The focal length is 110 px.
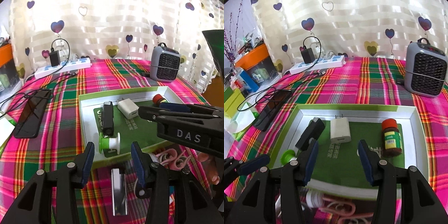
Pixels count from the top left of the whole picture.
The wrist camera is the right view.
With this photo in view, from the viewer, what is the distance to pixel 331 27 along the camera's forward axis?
0.342m

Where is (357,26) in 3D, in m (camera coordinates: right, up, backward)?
(0.083, 0.349, -0.319)

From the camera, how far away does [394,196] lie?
4.0cm

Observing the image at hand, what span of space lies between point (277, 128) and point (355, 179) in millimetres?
208

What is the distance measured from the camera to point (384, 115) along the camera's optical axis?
0.600 ft

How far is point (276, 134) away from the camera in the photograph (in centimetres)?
21.9

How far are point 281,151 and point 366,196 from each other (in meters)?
0.162

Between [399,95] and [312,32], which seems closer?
[399,95]

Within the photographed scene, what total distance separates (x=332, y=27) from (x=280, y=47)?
0.278 m

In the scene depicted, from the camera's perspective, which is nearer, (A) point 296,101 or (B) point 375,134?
(B) point 375,134

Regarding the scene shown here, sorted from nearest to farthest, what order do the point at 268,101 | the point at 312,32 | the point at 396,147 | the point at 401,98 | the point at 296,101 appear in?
1. the point at 396,147
2. the point at 401,98
3. the point at 296,101
4. the point at 268,101
5. the point at 312,32

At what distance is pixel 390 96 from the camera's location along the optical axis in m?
0.228

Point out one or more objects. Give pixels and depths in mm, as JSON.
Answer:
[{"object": "black rectangular gadget", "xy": [310, 134], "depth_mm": 170}, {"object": "pink-and-green plaid cloth", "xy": [372, 82], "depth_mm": 275}, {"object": "red cap", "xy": [389, 124], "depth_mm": 147}, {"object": "shallow green-and-white box lid", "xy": [414, 131], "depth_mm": 150}, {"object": "white USB wall charger", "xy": [340, 131], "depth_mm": 168}]

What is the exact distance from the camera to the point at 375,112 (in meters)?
0.183

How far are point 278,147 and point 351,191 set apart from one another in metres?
0.142

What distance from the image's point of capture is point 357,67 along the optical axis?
14.17 inches

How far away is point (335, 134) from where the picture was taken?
0.166 metres

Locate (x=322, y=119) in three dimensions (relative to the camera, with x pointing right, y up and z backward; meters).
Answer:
(-0.027, -0.015, -0.219)
